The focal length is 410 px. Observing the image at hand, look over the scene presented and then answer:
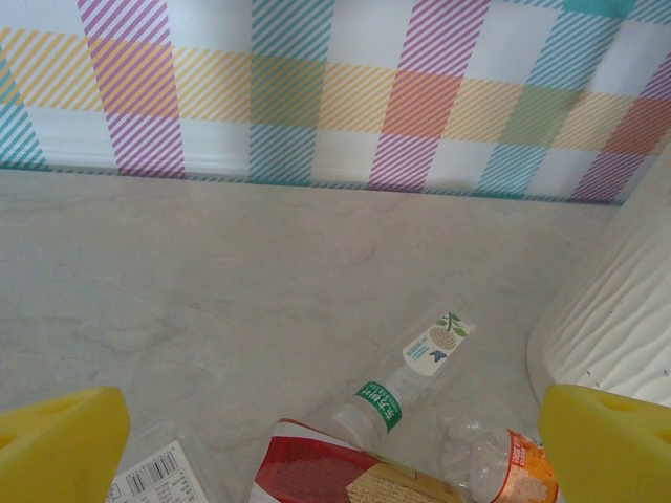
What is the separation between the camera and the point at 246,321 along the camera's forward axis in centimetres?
41.3

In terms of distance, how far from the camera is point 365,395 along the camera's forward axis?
1.077ft

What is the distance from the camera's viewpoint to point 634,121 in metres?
0.591

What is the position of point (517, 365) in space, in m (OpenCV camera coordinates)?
(0.195, 0.117, 0.424)

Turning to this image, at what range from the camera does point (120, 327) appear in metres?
0.386

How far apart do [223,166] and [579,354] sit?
1.538 feet

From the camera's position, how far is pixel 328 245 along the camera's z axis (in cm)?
50.5

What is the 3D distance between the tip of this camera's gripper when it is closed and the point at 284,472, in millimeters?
202

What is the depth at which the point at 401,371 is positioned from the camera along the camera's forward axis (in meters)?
0.340

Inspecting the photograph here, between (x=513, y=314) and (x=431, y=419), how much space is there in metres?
0.177

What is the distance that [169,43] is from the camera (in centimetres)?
45.1

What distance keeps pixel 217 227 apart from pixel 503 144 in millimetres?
420

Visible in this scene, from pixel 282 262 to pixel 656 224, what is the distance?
341 mm

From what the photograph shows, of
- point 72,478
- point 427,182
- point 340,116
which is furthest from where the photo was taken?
point 427,182

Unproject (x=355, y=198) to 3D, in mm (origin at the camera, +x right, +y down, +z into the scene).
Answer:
(37, -76, 579)

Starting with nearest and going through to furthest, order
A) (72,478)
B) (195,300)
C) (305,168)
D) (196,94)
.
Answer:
(72,478) → (195,300) → (196,94) → (305,168)

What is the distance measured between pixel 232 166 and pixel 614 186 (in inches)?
24.39

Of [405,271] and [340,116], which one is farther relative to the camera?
[340,116]

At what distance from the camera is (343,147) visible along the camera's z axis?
22.42 inches

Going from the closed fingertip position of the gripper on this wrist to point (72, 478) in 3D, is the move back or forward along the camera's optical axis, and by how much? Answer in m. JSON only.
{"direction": "back", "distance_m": 0.017}

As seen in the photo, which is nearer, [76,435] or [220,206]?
[76,435]

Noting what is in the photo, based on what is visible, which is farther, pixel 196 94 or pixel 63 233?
pixel 196 94

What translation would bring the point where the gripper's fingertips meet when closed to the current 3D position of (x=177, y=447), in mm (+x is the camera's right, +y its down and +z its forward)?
(-103, 96, 181)

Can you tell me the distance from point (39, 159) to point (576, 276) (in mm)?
635

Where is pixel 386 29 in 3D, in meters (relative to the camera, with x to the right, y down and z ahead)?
(0.065, -0.254, 0.465)

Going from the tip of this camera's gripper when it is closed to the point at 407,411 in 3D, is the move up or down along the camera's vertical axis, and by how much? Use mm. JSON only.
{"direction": "down", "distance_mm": 96}

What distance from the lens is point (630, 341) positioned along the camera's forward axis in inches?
11.32
